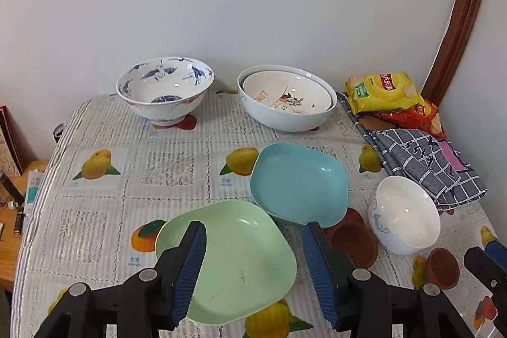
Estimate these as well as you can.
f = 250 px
The camera sees the blue plate at x=297, y=183 at a depth of thirty-seven centimetres.
The estimated width of the blue plate at x=297, y=183 is fourteen centimetres.
Comparing the pale green dish at x=248, y=271 and the blue-patterned bowl at x=161, y=89, the smaller distance from the camera belongs to the pale green dish.
